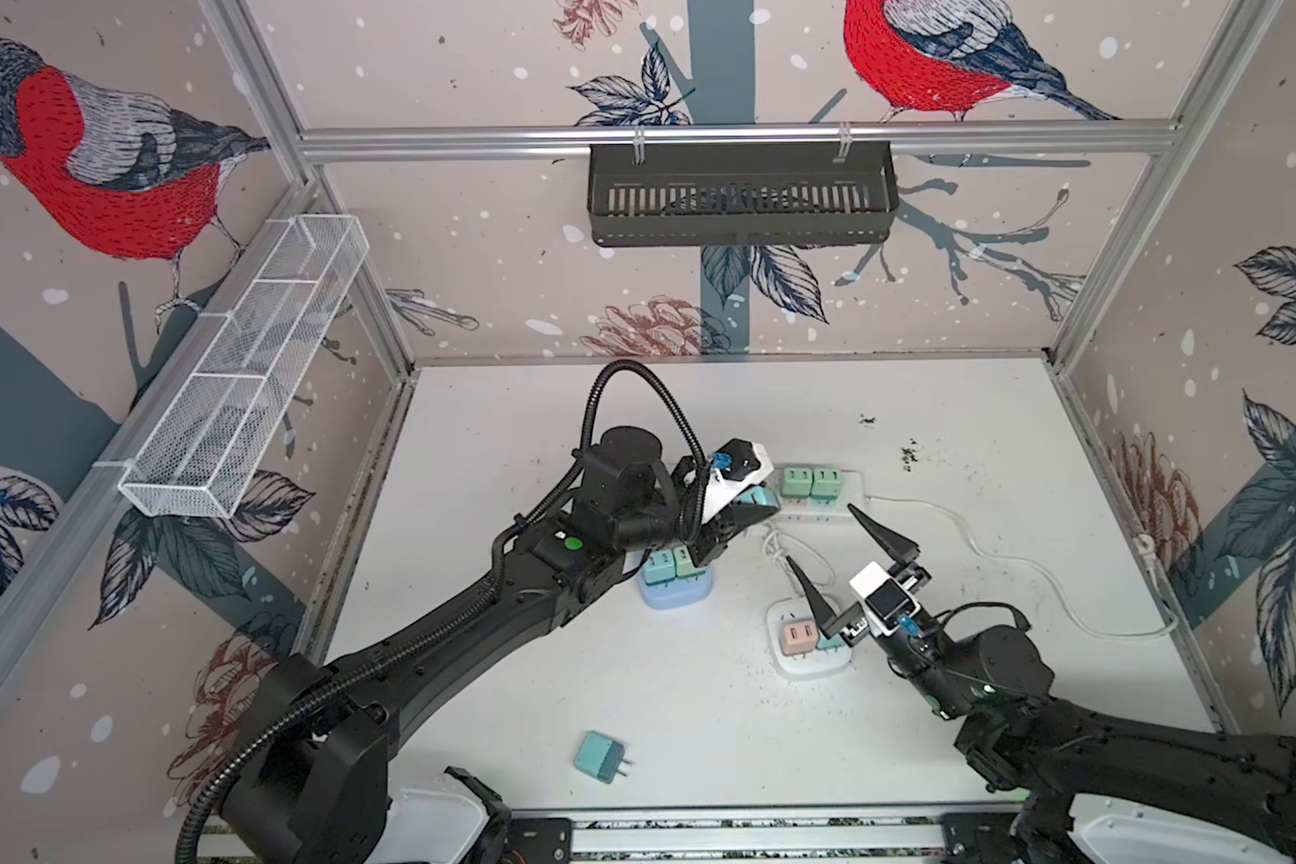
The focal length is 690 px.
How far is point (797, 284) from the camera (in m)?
1.174
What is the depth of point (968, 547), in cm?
97.6
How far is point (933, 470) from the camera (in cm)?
108.1
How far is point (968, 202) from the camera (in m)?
1.045
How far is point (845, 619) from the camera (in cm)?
64.4
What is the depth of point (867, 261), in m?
1.140
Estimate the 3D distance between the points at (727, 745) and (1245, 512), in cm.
68.9
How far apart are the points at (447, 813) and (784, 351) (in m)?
0.894
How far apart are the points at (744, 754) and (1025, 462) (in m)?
0.621
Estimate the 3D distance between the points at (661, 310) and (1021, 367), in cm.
64.6
